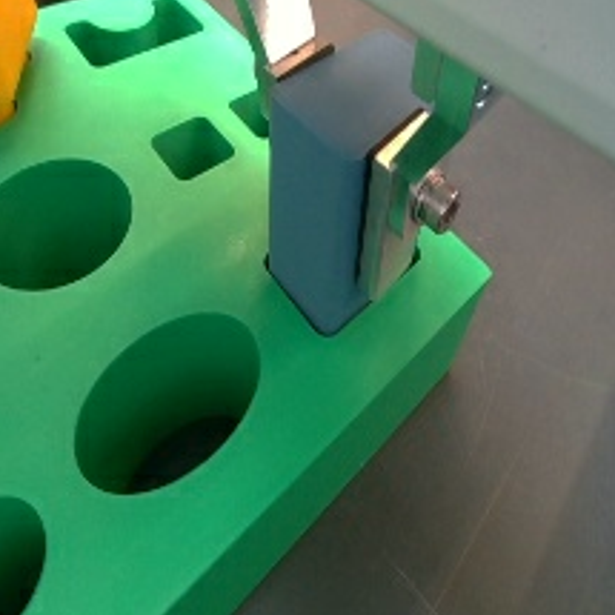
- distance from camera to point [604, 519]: 0.179 metres
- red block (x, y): Not in frame
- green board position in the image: [384, 336]
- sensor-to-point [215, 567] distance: 0.114 metres
